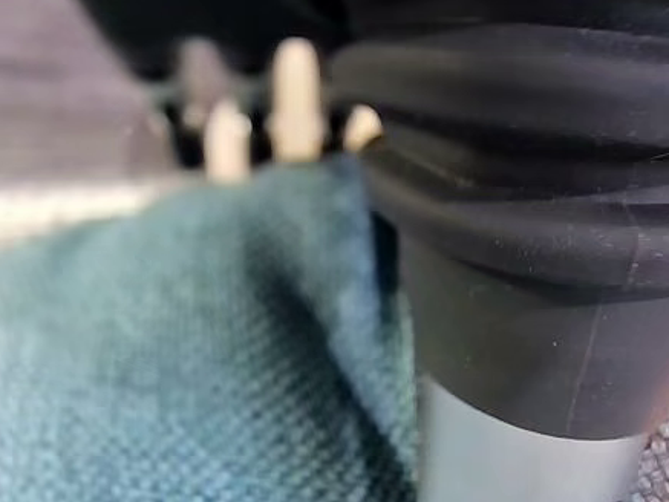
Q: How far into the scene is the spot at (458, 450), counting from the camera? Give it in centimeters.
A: around 8.2 centimeters
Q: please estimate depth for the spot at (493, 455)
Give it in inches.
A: around 3.1 inches
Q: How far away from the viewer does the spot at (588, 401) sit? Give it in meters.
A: around 0.071 meters
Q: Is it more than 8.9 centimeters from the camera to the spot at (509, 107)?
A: no
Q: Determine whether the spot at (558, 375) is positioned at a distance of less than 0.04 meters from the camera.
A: no
